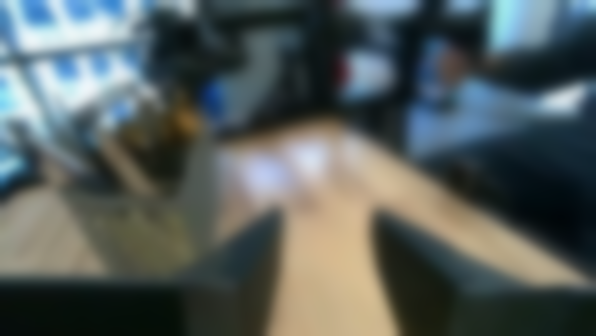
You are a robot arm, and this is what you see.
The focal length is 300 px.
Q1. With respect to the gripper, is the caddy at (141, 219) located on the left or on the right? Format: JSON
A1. {"answer": "left"}

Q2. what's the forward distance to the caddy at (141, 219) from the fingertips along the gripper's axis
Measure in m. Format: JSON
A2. {"answer_m": 0.137}

